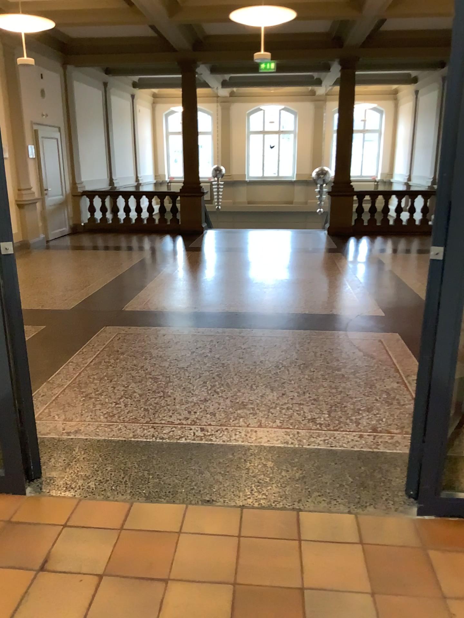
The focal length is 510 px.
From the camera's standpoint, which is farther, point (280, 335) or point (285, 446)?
point (280, 335)

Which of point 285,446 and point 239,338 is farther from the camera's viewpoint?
point 239,338

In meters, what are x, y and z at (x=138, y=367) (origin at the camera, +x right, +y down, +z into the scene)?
(-0.71, 0.49, 3.89)

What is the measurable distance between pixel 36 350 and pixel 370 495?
9.73 ft

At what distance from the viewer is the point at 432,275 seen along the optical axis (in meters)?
2.09

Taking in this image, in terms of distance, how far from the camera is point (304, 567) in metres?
1.97

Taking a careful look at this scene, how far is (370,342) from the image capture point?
4336 mm

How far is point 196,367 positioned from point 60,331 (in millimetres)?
1513

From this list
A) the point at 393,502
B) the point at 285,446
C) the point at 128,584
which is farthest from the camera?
the point at 285,446

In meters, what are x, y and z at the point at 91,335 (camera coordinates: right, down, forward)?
(-1.23, 0.30, 4.54)

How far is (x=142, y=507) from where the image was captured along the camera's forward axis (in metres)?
2.31

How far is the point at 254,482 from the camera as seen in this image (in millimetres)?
2486

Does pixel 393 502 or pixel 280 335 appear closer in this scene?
pixel 393 502

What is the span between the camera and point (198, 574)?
1936 mm

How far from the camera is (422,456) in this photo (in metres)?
2.23

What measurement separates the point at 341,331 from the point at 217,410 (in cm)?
182

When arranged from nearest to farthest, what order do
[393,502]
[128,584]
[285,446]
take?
1. [128,584]
2. [393,502]
3. [285,446]

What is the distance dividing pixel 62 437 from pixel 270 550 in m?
1.42

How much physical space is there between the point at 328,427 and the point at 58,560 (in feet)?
5.32

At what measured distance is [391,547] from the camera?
2.06m

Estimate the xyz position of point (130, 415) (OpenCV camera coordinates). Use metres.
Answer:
(-0.62, 0.70, 3.16)

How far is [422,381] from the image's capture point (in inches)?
85.8

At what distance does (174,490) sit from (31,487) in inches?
26.6
